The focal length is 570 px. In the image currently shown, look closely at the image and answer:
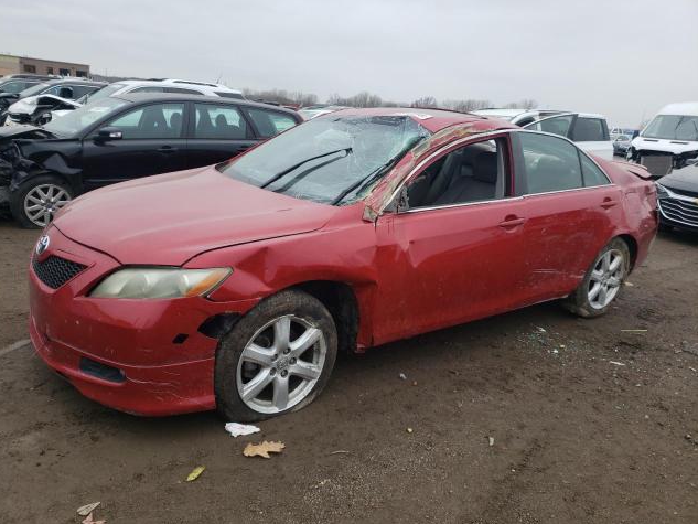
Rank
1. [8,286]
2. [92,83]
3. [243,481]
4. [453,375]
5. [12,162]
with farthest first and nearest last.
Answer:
[92,83], [12,162], [8,286], [453,375], [243,481]

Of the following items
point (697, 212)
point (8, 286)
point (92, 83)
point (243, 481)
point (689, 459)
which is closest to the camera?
point (243, 481)

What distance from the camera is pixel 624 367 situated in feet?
13.4

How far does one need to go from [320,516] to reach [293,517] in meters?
0.11

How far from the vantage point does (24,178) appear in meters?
6.30

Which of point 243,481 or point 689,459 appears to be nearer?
point 243,481

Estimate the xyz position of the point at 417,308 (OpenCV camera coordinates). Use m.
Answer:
(0.41, 0.28, 3.40)

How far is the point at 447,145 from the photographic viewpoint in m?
3.52

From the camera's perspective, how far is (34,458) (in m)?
2.57

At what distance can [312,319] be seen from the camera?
2.99m

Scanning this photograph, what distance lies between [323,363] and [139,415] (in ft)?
3.20

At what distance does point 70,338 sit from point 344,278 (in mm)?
1355

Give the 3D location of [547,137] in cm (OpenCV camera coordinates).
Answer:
(151, -95, 436)

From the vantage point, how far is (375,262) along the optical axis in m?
3.11

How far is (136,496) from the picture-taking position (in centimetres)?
239

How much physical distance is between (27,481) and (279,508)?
1.08m

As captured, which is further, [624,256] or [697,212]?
[697,212]

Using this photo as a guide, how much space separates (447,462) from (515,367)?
51.6 inches

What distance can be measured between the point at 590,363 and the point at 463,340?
0.90 meters

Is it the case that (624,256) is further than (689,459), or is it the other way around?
(624,256)

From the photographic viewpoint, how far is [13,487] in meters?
2.38

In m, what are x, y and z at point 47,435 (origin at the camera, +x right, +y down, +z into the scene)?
(-1.44, 0.83, 2.73)

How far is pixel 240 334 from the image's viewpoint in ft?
8.91
